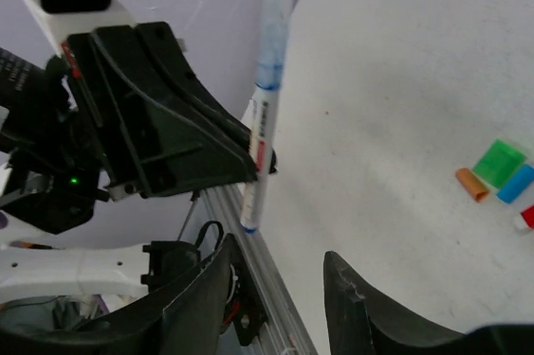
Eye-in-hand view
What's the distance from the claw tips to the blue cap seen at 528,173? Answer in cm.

~22.0 centimetres

